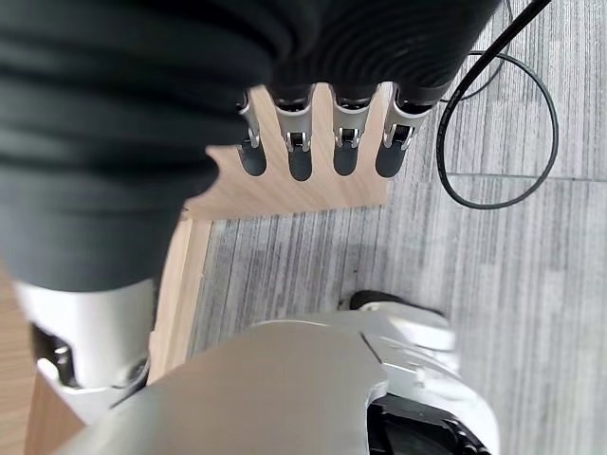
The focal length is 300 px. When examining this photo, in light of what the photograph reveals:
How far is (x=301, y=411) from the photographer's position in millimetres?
163

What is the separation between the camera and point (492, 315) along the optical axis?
21.58 inches

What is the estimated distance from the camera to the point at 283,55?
6.2 centimetres

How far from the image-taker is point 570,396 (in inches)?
19.70

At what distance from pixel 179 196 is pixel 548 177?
716 mm

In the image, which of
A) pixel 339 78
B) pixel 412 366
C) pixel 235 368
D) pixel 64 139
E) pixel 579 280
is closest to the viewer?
pixel 64 139

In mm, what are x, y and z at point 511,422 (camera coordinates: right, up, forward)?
(393, -314, 519)

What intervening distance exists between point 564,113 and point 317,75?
2.454ft

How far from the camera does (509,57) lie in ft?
1.984

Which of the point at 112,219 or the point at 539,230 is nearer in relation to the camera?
the point at 112,219

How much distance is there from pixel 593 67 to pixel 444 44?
31.88 inches

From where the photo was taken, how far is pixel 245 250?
69.5cm

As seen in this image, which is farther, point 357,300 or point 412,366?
point 357,300

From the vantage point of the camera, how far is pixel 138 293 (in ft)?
0.287

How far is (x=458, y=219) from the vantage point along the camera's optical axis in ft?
1.917

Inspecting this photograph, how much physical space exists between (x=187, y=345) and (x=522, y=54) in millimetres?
950

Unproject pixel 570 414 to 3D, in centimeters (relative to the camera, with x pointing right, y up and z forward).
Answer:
(48.2, -29.2, 49.7)

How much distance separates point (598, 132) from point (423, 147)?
0.309 m

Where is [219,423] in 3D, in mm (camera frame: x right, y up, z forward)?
(-23, -63, 104)

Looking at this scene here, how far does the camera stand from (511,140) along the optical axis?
580 mm

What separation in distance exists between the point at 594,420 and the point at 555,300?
0.677 feet

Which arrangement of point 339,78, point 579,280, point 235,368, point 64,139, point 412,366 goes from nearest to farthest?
point 64,139 → point 339,78 → point 235,368 → point 412,366 → point 579,280

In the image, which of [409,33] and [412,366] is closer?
[409,33]
